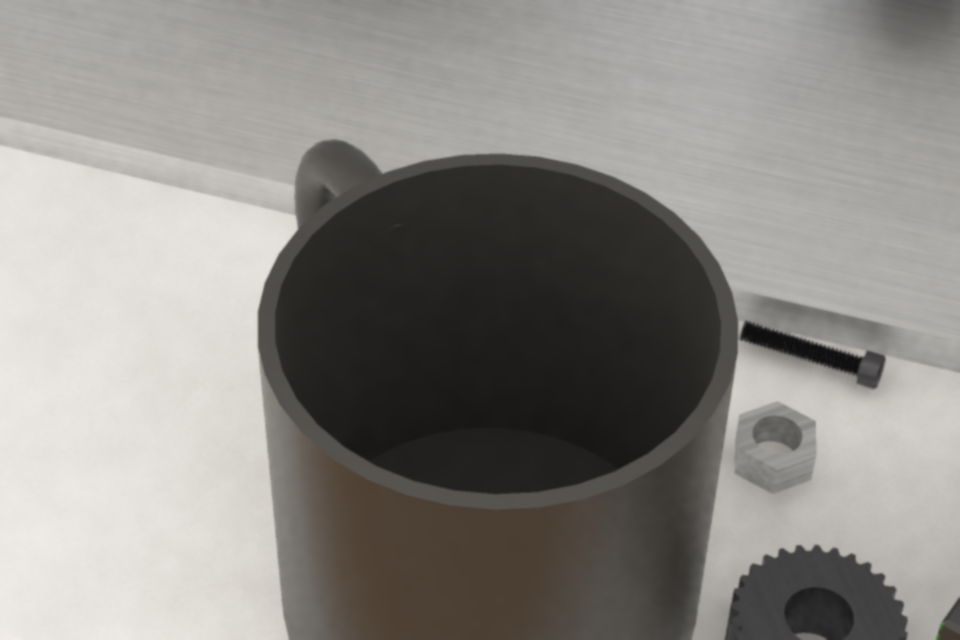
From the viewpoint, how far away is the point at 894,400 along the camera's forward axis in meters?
0.459

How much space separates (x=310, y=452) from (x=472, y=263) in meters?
0.074

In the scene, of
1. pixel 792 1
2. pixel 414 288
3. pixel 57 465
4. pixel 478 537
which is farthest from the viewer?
pixel 792 1

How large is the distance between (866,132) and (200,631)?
20.0 cm

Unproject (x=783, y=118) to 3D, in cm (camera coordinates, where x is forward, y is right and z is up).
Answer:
(50.5, 7.2, 4.8)

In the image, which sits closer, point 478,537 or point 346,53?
point 478,537

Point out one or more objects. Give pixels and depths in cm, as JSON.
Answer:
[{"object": "mug", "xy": [491, 390], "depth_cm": 43.8}, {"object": "bolt", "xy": [817, 353], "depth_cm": 46.1}]

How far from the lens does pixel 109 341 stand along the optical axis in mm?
467

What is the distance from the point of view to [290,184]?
0.488 meters

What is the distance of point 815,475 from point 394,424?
8.9 centimetres

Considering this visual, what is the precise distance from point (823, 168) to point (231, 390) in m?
0.147

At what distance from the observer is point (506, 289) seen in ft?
1.363

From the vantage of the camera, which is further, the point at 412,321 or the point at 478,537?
the point at 412,321

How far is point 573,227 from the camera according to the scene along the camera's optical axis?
1.309 feet

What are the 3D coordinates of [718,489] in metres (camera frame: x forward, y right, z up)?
(0.442, 0.050, -0.035)

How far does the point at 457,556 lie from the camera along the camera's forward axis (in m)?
0.347

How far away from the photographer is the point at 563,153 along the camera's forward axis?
49.6cm

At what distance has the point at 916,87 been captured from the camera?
514 millimetres
